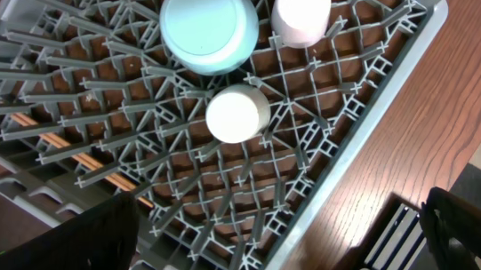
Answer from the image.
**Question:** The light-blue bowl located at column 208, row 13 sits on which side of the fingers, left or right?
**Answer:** I'd say left.

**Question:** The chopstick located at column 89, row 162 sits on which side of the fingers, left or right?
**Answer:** I'd say left.

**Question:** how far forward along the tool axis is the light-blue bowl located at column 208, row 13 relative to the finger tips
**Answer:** 0.261 meters ahead.

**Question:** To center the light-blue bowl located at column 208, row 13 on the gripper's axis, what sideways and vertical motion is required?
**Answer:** The gripper should go 0.076 meters to the left and 0.035 meters up.

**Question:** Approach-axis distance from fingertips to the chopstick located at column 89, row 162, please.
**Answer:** Looks like 0.270 meters.

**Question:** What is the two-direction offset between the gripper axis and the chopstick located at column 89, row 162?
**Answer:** The sideways and vertical offset from the gripper's axis to the chopstick located at column 89, row 162 is 0.271 meters to the left and 0.171 meters down.

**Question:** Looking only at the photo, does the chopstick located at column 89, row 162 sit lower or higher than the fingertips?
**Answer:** In the photo, the chopstick located at column 89, row 162 appears higher than the fingertips.

